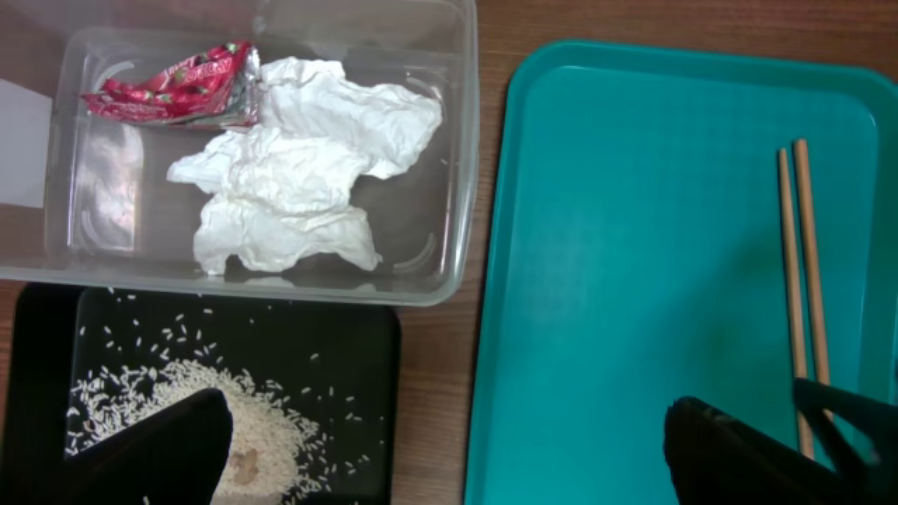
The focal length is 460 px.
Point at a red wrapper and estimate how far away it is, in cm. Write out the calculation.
Position in the image: (198, 96)
Edge pixels: (101, 88), (254, 83)
Size in the image = √((254 - 101)² + (88 - 83)²) = 153 px
Actual size ≈ 11.2 cm
Distance from the camera = focal length × actual size / size in the image = 460 × 11.2 / 153 = 33.7 cm
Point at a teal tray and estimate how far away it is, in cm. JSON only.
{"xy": [634, 302], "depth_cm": 34.8}
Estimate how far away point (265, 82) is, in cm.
32.7
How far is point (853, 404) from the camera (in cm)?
20.7
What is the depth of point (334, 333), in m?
0.347
